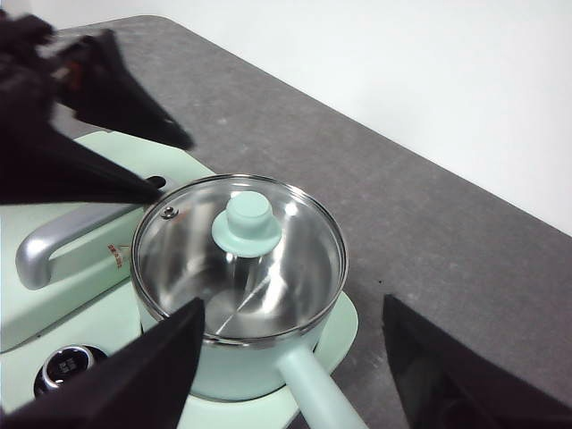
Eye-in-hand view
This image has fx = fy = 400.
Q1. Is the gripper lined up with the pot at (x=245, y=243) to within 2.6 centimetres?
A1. No.

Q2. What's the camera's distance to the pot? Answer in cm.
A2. Roughly 27.7 centimetres from the viewpoint.

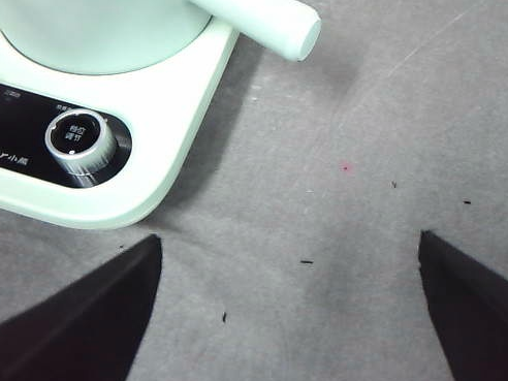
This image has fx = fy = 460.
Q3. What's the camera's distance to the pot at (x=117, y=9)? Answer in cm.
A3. Roughly 25.8 centimetres from the viewpoint.

